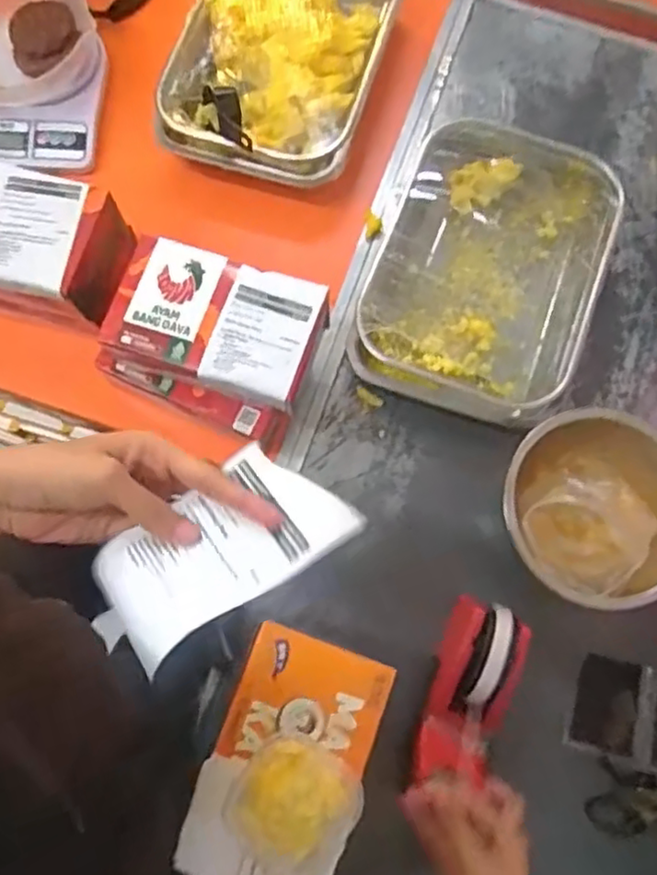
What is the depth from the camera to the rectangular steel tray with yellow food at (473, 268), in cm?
68.0
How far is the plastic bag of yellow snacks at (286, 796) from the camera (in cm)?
45.3
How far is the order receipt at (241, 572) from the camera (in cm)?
36.5
